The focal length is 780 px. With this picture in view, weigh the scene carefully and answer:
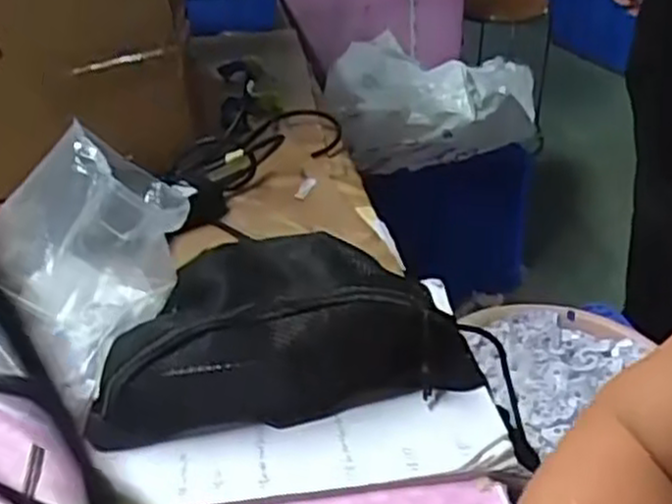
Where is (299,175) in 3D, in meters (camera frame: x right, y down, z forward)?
(-0.043, -0.091, 0.918)

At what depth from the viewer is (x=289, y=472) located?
1.734 ft

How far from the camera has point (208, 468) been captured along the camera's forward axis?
1.754ft

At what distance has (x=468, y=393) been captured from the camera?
0.58m

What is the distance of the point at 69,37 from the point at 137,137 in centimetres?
14.0

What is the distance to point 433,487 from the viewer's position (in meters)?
0.52

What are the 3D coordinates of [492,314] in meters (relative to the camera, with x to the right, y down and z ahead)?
(0.226, 0.090, 1.131)

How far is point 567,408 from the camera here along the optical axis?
0.93m

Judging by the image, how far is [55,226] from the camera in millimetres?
646

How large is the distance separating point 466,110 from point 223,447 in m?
1.21

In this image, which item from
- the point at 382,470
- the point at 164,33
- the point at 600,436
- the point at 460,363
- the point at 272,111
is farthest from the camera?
the point at 272,111

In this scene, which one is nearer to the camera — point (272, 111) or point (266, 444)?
point (266, 444)

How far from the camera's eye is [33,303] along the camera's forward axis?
2.121 ft

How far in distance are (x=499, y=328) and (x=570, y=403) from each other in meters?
0.21

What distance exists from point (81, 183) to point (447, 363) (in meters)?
0.34

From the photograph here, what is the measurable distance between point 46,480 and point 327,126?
0.63 metres

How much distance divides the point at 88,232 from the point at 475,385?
318 mm

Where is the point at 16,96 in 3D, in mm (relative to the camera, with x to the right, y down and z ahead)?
(-355, -173, 860)

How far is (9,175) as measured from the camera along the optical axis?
0.91 metres

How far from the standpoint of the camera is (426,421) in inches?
22.13

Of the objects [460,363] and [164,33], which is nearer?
[460,363]

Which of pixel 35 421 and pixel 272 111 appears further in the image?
pixel 272 111

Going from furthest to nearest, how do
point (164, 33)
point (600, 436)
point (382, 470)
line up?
point (164, 33)
point (382, 470)
point (600, 436)
